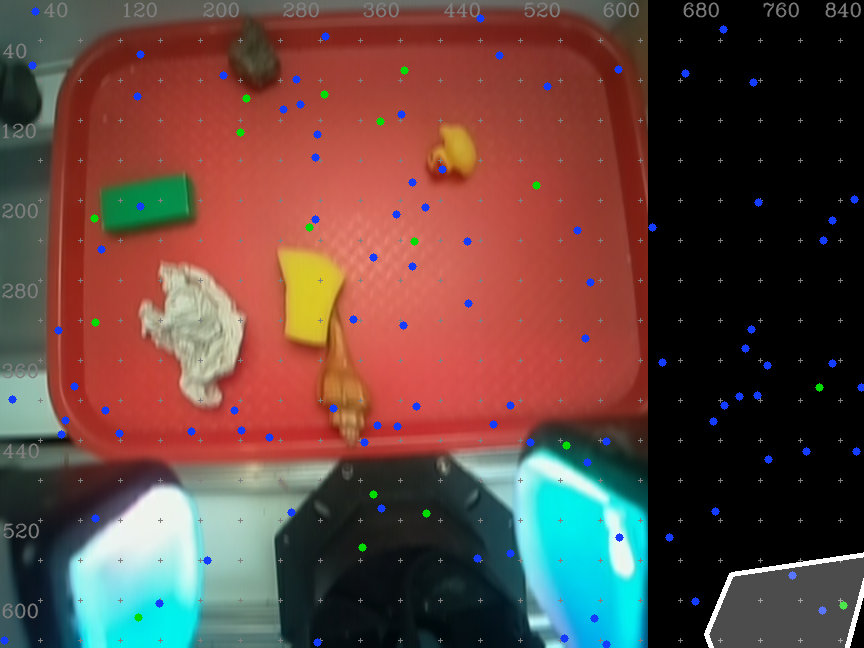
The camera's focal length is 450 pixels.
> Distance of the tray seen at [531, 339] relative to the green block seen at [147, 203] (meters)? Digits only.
0.283
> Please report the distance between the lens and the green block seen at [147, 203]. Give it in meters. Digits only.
0.303
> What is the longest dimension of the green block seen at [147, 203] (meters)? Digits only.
0.066
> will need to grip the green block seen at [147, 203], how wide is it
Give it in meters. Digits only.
0.034
